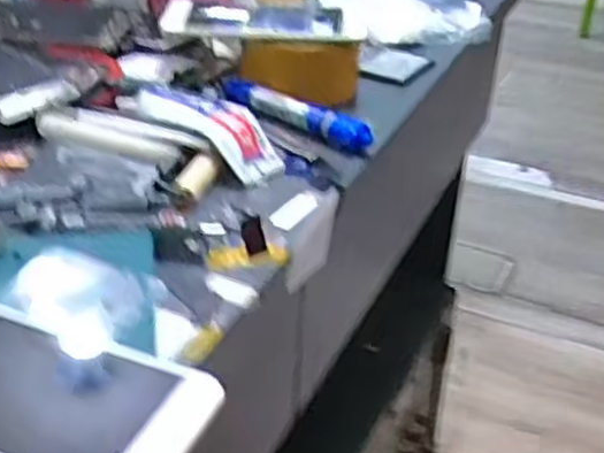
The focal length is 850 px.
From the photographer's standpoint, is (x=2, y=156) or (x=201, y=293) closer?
(x=201, y=293)

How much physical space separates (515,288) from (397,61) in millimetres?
1095

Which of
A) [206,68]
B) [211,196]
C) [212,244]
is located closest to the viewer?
[212,244]

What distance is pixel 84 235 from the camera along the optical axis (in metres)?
0.46

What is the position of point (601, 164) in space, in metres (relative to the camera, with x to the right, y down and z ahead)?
(0.770, -0.158, 2.201)

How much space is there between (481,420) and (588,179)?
38.22 inches

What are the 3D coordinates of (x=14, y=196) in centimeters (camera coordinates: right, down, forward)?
(-16.6, -1.8, 48.9)

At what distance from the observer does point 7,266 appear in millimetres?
431

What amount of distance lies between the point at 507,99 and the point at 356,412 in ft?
5.70

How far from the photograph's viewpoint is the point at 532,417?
1.38 m

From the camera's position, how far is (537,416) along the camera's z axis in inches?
54.32

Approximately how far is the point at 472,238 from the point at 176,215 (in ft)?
4.80

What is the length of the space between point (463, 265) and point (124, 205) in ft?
4.58

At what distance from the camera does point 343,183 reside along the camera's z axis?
0.55m

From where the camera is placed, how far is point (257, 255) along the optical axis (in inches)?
18.60

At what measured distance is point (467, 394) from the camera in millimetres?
1432

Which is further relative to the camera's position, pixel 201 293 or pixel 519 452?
pixel 519 452

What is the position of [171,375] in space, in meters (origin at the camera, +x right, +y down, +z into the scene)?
(-0.055, 0.063, 0.359)

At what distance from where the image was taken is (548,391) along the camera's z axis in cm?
143.1

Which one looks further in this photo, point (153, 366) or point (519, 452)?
point (519, 452)

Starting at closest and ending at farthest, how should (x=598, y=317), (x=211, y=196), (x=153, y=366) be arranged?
(x=153, y=366), (x=211, y=196), (x=598, y=317)

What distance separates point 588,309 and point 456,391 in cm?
38.6

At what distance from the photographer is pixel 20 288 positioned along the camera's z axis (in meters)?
0.41
